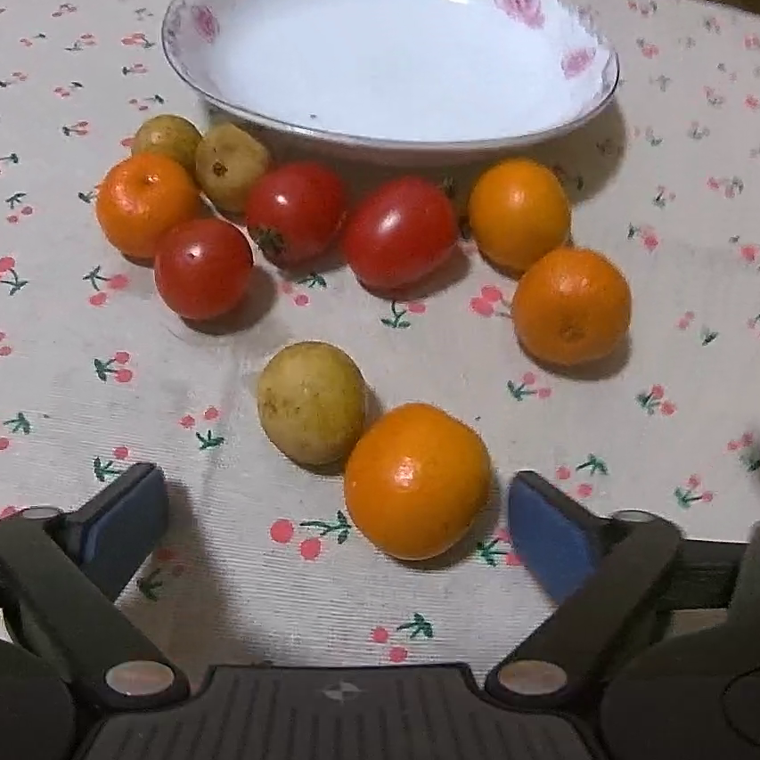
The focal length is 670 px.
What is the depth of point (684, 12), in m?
0.34
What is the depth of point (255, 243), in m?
0.21
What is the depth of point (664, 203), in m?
0.24
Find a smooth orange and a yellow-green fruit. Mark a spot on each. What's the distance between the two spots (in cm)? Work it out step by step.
Smooth orange: at (419, 469), depth ≈ 13.9 cm
Yellow-green fruit: at (309, 386), depth ≈ 15.6 cm
Gap across the image ≈ 2.9 cm
Depth gap = 15.6 - 13.9 = 1.7 cm
Total distance = √(gap across the image² + depth gap²) = √(2.9² + 1.7²) = 3.4 cm
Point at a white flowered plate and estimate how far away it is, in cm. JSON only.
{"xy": [379, 47], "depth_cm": 28.1}
